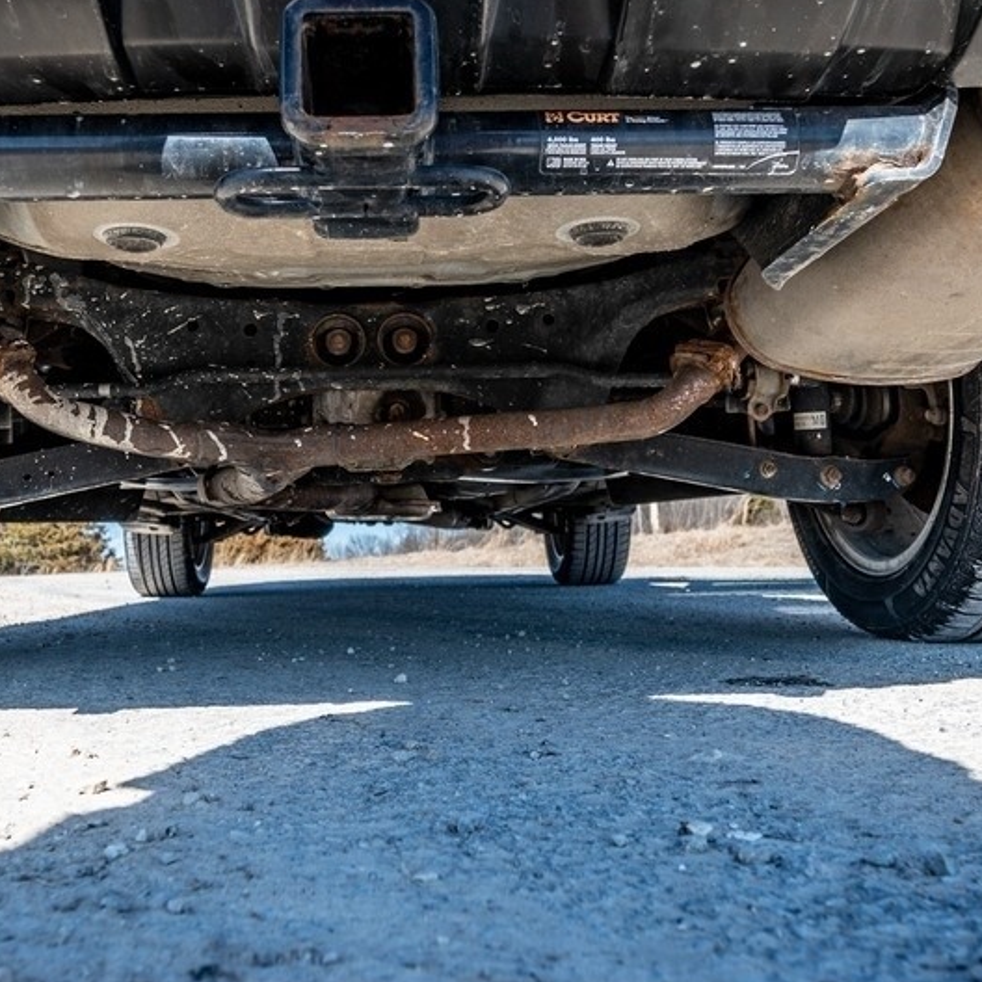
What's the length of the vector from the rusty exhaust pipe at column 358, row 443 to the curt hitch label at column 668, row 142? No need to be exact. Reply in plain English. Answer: As the crow flies, the rusty exhaust pipe at column 358, row 443 to the curt hitch label at column 668, row 142 is 560mm.
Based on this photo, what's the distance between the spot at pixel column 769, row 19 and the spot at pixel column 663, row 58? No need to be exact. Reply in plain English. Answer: The distance separating the spot at pixel column 769, row 19 and the spot at pixel column 663, row 58 is roughly 70mm.
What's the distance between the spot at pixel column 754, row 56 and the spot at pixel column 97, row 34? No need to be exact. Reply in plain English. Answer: The vector from the spot at pixel column 754, row 56 to the spot at pixel column 97, row 34 has a length of 438mm.
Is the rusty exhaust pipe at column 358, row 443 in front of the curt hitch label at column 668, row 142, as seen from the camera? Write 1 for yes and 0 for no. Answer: 0
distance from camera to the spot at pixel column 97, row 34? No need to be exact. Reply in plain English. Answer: From the viewpoint of this photo, the spot at pixel column 97, row 34 is 769mm away.
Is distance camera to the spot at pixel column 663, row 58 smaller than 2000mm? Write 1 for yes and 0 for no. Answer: 1
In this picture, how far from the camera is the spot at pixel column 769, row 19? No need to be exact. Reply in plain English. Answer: The camera is separated from the spot at pixel column 769, row 19 by 771mm.
